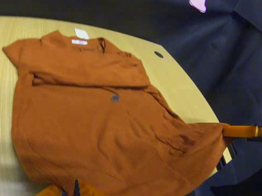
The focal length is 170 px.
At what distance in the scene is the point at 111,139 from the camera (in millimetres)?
290

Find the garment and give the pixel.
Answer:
(95,126)

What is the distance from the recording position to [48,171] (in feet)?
0.627

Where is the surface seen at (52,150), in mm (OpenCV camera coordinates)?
(-112, 88, 219)

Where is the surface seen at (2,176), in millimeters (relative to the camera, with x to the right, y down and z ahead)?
(-160, 119, 154)

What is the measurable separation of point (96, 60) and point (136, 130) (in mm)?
240

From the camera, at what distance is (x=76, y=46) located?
1.509 ft

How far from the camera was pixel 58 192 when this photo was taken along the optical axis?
0.106 m

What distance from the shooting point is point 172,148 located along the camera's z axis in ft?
1.134

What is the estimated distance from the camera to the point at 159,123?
40.3 cm

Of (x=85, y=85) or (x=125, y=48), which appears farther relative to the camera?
(x=125, y=48)

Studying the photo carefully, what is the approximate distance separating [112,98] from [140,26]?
0.551 meters

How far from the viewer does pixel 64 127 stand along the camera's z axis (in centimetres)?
26.0

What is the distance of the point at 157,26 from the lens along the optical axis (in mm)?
777

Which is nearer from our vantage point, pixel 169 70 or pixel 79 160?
pixel 79 160

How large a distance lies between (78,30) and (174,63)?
0.496m

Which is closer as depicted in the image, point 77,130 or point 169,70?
point 77,130

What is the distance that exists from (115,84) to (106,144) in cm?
18.4
